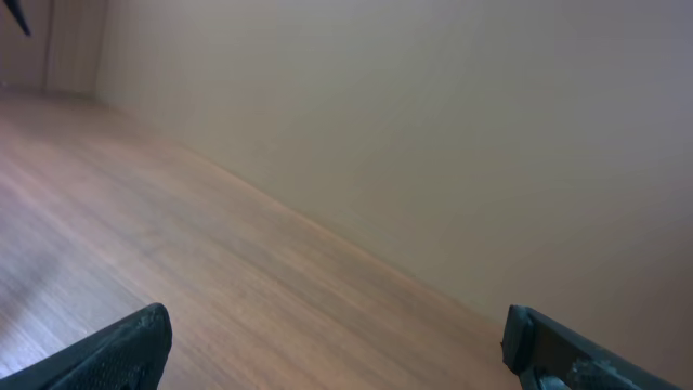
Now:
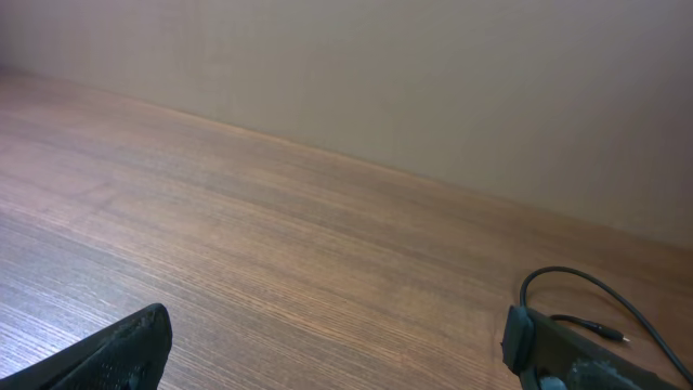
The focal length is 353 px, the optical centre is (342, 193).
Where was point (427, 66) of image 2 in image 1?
[461, 194]
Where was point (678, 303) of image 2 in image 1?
out of view
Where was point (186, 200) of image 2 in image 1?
[220, 265]
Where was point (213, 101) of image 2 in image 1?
[263, 173]
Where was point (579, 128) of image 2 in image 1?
[596, 286]
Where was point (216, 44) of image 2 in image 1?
[280, 129]
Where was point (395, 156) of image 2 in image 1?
[416, 266]
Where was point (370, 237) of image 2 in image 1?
[378, 345]
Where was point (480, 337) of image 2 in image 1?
out of view
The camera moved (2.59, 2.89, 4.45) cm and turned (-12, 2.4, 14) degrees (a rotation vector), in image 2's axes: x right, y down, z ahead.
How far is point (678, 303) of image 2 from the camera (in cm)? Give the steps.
Match in image 1: out of view, so can't triangulate
Estimated depth ≈ 41.0 cm
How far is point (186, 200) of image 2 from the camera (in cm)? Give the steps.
Match in image 1: (220, 265)
Lens distortion: small
Corrected for the turn = (220, 265) rotated by (12, -2.4, -14) degrees = (219, 220)
Shift in x = 219 - 186 = 33 px
Pixels from centre = 219 - 342 = -123 px
Depth = (focal length * move right - pixels from centre * move ahead) / shift = (353 * 2.59 - (-123) * 4.45) / 33 = (914.27 - (-547.35)) / 33 = 1461.62 / 33 = 44.3 cm
